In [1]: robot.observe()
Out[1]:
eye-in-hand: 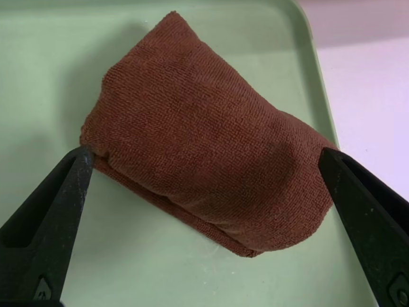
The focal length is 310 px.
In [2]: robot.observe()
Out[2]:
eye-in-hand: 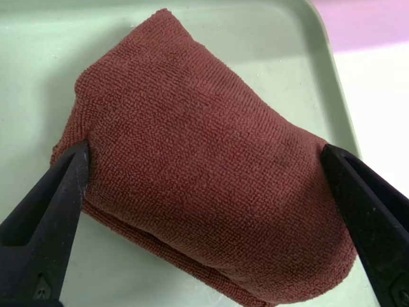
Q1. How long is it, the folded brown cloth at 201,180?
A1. 12.5 centimetres.

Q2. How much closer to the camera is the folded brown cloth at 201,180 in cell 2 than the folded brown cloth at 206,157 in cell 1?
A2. 3.0 centimetres.

